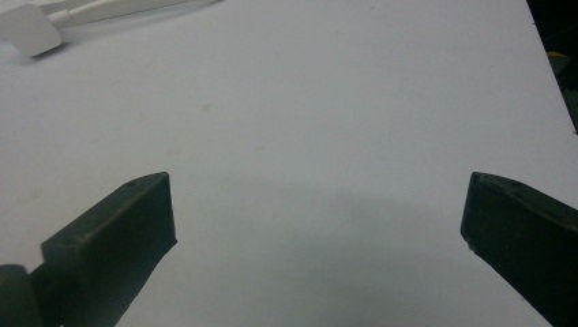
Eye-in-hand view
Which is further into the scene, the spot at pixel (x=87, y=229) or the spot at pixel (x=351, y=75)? The spot at pixel (x=351, y=75).
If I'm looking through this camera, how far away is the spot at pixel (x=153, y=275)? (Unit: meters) 0.154 m.
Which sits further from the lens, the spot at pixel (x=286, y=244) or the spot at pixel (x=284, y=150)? The spot at pixel (x=284, y=150).
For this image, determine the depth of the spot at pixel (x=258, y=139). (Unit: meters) 0.202 m.
